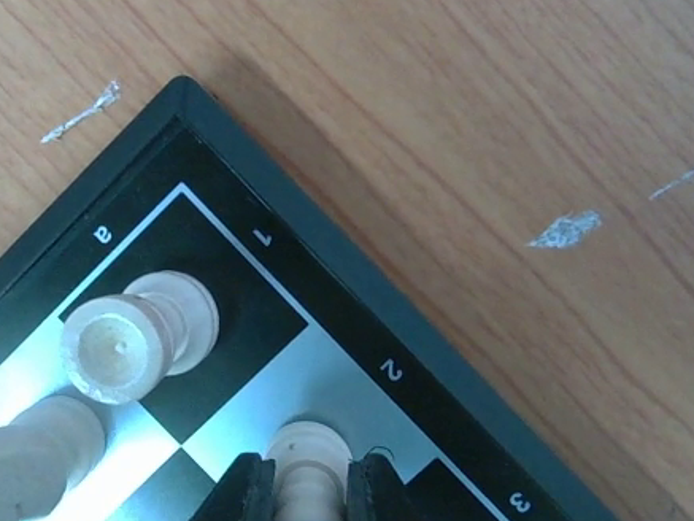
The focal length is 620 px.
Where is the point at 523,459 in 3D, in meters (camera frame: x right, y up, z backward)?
(0.030, -0.034, -0.107)

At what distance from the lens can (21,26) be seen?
0.393ft

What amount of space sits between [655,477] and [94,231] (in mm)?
115

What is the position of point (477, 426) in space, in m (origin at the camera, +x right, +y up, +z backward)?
(0.022, -0.028, -0.107)

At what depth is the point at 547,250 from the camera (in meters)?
0.121

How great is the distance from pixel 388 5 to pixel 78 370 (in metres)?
0.086

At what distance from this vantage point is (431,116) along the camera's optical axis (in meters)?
0.120

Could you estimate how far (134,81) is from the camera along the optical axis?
0.120 meters

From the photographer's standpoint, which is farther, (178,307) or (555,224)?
(555,224)

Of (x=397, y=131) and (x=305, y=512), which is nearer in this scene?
(x=305, y=512)

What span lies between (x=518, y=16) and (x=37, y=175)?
0.099 meters

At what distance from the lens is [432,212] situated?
0.121 metres

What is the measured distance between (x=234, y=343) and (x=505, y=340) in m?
0.052

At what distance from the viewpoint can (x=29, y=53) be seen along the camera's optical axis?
0.120 meters

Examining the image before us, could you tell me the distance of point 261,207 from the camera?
0.345 ft

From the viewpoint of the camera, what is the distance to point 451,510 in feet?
0.353

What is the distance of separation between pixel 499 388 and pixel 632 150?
2.03 inches

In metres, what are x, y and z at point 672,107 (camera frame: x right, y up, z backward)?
(0.061, 0.029, -0.119)

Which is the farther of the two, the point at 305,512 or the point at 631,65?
the point at 631,65

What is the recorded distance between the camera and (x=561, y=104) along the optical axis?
119 mm

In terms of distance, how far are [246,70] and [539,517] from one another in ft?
0.318
